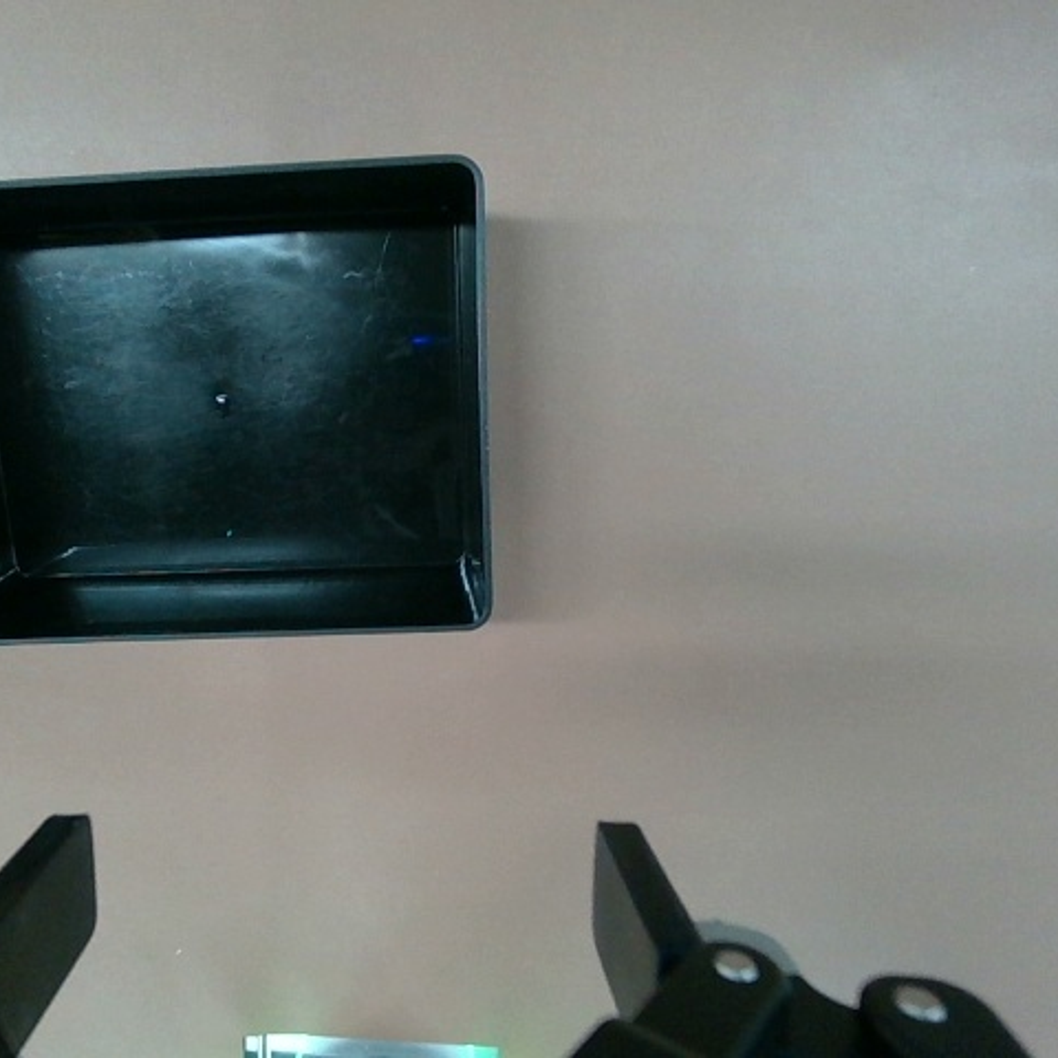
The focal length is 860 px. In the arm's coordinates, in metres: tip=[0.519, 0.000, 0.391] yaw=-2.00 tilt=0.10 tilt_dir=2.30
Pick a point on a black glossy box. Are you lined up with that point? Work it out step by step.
Black glossy box: pixel (179, 397)
Where the gripper would land: (409, 501)
Gap right in the image ≈ -0.145 m
Gap up in the image ≈ 0.067 m
Image right, in the arm's axes = (cos(yaw), sin(yaw)) = (cos(-2.00), sin(-2.00)) = (-0.416, -0.909)
Image up, in the arm's axes = (-sin(yaw), cos(yaw)) = (0.909, -0.416)
Move = gap right * image right + gap up * image up = -0.145 * (-0.416, -0.909) + 0.067 * (0.909, -0.416) = (0.121, 0.104) m
Goal = tip + move = (0.519, 0.000) + (0.121, 0.104) = (0.640, 0.104) m
Distance to move = sqrt(0.121^2 + 0.104^2) = 0.160 m
Lined up (within 0.02 m)? 0.160 >= 0.02, so no
